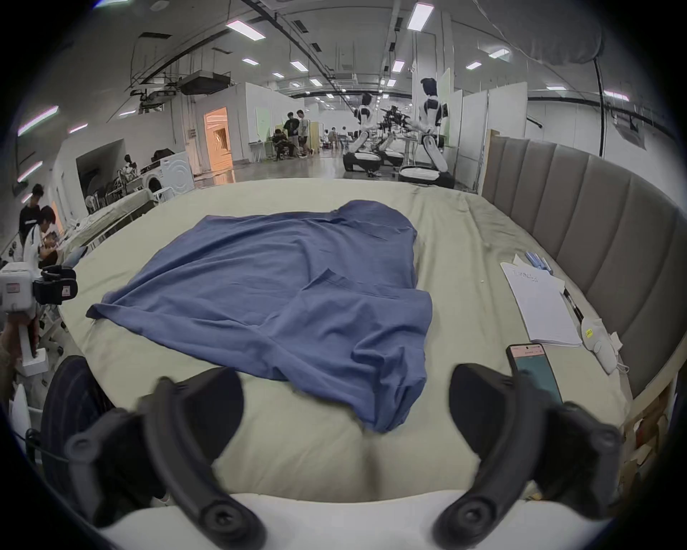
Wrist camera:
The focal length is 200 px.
range to the spot at pixel x=422, y=250	15.8 inches.
more distant of the spot at pixel x=260, y=381 / the spot at pixel x=369, y=303	The spot at pixel x=369, y=303.
depth at the spot at pixel x=242, y=178	155.3 inches.
camera range to the spot at pixel x=173, y=334	8.4 inches.
the spot at pixel x=180, y=189 z distance from camera	83.4 inches.
distance camera to the spot at pixel x=382, y=368	7.0 inches.
